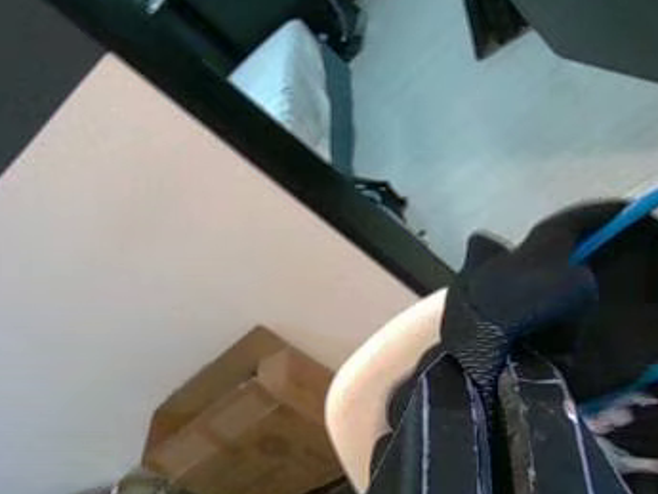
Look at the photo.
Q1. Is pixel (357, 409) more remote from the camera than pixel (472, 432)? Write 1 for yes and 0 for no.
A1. 1

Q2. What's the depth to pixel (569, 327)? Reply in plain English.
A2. The range from the camera to pixel (569, 327) is 11 cm.

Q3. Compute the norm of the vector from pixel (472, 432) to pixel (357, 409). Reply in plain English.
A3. Straight-line distance, pixel (472, 432) to pixel (357, 409): 77 cm.

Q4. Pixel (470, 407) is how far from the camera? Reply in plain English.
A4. In this image, the depth of pixel (470, 407) is roughly 9 cm.

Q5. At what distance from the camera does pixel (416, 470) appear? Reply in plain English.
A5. The distance from the camera to pixel (416, 470) is 8 cm.

